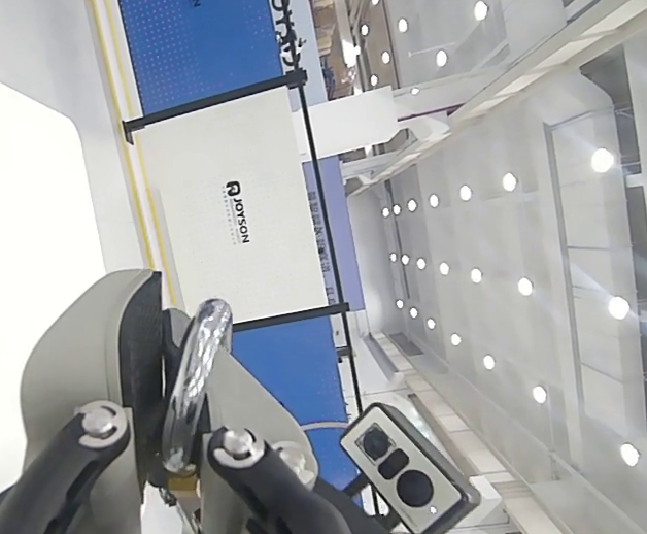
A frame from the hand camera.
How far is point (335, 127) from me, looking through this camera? 667.2 centimetres.
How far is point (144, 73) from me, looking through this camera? 292.1 centimetres.
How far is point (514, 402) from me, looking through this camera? 739.8 centimetres.
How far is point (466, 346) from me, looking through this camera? 812.1 centimetres.
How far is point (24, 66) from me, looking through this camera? 180.5 centimetres.
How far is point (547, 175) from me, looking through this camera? 639.4 centimetres.
